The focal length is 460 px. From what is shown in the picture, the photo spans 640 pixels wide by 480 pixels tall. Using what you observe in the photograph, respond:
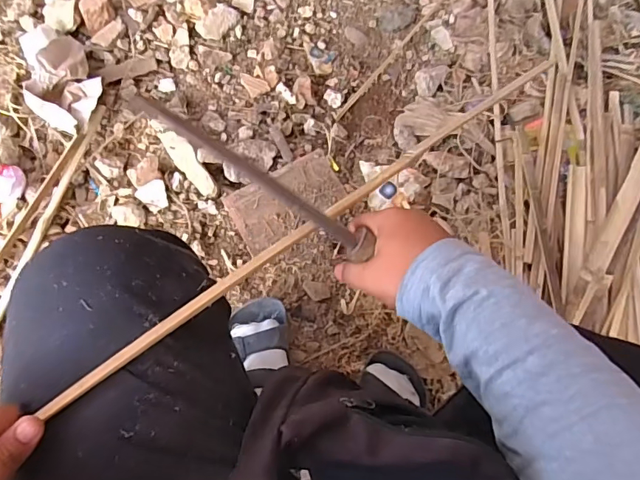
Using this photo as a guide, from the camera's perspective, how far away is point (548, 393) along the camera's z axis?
0.300 metres

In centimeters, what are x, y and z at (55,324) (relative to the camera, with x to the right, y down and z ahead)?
(-19.9, 6.3, 33.3)

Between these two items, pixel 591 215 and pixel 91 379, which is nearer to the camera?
pixel 91 379

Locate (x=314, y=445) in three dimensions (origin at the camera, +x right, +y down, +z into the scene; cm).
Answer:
(-0.5, 12.4, 28.5)

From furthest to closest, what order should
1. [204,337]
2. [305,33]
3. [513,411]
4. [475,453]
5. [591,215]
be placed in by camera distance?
[305,33], [591,215], [204,337], [513,411], [475,453]

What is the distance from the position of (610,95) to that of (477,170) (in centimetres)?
29.1

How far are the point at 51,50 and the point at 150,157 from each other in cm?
24.9

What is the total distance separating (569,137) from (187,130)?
0.725 metres

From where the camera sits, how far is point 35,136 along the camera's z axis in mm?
766

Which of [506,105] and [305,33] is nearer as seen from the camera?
[506,105]

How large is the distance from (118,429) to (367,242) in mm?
238

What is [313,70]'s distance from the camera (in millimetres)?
908

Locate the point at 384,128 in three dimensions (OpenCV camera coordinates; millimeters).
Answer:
(119, -210, 883)

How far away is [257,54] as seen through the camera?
0.892 metres

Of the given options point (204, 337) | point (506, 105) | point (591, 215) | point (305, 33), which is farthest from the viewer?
point (305, 33)

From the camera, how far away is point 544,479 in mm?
293

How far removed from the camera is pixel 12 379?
13.36 inches

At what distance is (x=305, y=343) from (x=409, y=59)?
0.598 m

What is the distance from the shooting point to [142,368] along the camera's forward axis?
0.345 metres

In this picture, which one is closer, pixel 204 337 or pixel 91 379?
pixel 91 379

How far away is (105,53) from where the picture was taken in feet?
2.699

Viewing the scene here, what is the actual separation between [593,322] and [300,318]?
0.428 metres

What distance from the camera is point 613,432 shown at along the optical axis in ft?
0.918
